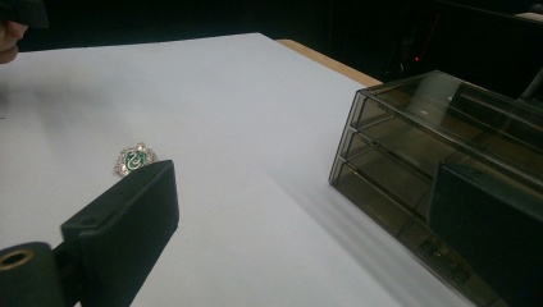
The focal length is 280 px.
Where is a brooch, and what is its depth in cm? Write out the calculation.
Pixel: (133, 157)
Edges: (116, 166), (151, 149)
Size in pixels = √((151 - 116)² + (166 - 149)²) = 39 px
Real size ≈ 3.6 cm
Depth = focal length · real size / size in pixels = 280 · 3.6 / 39 = 25.8 cm
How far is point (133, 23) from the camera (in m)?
0.56
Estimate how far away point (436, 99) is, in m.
0.29
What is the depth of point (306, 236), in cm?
23.2
